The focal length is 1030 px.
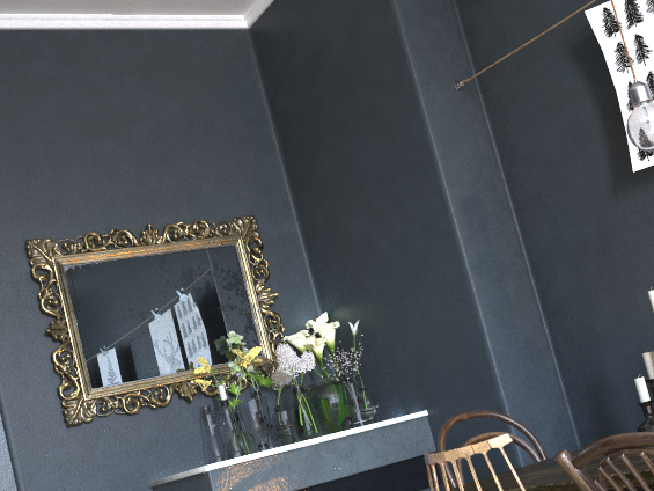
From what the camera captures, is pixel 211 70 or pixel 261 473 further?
pixel 211 70

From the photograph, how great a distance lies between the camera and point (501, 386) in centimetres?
373

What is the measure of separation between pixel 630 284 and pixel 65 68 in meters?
2.53

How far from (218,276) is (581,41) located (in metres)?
1.84

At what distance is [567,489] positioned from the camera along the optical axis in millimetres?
2119

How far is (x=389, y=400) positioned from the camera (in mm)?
4352

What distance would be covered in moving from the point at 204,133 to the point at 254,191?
0.34m

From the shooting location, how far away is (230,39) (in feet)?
16.2

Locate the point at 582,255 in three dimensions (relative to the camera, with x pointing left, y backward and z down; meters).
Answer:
(-0.93, -3.72, 0.04)

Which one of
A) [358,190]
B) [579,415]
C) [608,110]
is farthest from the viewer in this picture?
[358,190]

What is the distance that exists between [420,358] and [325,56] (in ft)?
4.47

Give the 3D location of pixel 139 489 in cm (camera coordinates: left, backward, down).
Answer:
(76, -409, 98)

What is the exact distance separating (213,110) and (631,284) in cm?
215

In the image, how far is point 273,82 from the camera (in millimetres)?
4877

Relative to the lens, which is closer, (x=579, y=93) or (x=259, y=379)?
(x=579, y=93)

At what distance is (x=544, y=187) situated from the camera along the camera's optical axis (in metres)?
3.85

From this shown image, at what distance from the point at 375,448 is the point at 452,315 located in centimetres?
60

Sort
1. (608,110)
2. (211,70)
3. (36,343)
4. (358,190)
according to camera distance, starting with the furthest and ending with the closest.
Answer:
(211,70) > (358,190) > (36,343) > (608,110)

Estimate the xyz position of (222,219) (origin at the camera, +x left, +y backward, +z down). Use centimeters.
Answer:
(47, -465, -11)

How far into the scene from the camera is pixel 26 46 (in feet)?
14.6

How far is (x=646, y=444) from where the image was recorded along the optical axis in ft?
5.23

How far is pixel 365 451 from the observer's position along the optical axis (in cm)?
395

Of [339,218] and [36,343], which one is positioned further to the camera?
[339,218]
